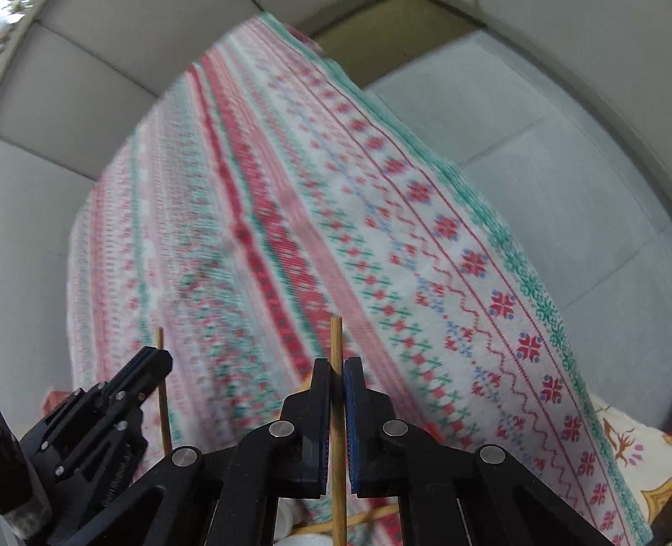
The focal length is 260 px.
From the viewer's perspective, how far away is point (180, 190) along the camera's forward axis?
303 millimetres

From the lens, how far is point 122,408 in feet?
0.404

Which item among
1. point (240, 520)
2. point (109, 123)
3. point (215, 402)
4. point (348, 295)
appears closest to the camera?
point (240, 520)

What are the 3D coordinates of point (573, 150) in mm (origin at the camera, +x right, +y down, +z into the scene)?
(453, -245, 397)

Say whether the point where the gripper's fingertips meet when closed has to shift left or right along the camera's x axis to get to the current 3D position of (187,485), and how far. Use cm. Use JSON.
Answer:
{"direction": "left", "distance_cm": 3.7}

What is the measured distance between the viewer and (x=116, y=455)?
0.095m

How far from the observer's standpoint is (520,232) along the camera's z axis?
422 mm

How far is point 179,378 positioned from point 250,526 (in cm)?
24.1

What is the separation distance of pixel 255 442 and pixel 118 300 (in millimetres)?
370

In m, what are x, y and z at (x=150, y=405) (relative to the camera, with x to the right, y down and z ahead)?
(-0.199, 0.136, 0.257)

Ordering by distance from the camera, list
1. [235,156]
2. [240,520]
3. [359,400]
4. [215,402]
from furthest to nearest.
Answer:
[235,156] > [215,402] > [359,400] > [240,520]

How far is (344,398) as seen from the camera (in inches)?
4.17

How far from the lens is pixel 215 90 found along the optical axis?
32.7 centimetres

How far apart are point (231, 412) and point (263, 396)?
38mm

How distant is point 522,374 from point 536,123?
21.72 inches

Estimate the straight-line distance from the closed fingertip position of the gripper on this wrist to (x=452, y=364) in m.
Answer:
0.072

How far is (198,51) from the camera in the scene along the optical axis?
634 mm

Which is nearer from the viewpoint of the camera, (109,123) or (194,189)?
(194,189)

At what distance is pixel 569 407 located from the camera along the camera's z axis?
0.400 feet

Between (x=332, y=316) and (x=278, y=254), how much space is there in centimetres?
6.4

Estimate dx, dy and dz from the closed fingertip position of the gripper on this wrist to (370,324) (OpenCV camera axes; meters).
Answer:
(0.020, -0.009, 0.053)

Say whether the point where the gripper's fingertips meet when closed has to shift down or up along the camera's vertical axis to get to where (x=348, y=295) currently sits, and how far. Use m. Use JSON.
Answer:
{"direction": "up", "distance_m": 0.026}

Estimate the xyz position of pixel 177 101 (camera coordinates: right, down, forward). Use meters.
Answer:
(-0.261, -0.294, 0.377)

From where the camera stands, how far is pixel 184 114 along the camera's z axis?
0.350m

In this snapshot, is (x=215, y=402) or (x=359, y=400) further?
(x=215, y=402)

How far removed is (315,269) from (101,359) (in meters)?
0.366

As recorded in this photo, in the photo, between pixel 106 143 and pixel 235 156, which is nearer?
pixel 235 156
